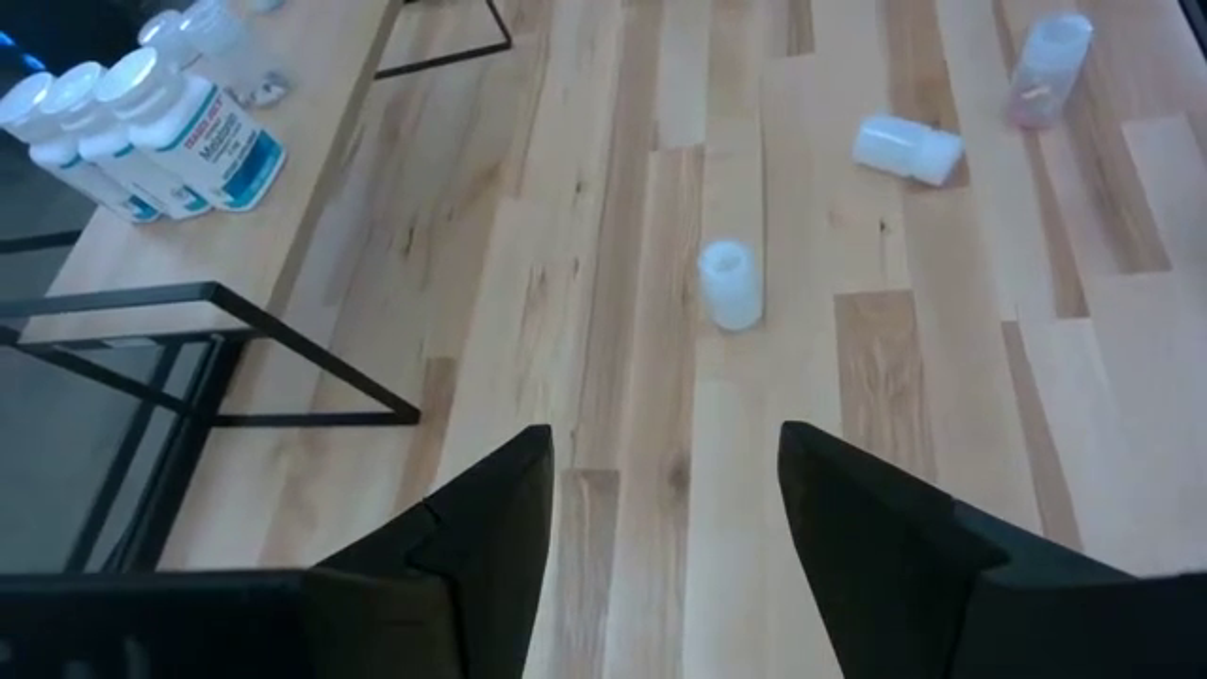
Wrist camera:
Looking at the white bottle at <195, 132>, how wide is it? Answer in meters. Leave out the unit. 0.054
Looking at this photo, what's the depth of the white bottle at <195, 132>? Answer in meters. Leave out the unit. 0.328
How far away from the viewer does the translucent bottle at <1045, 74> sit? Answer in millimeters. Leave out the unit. 367
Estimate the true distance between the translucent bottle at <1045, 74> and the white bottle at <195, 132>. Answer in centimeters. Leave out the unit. 49.4
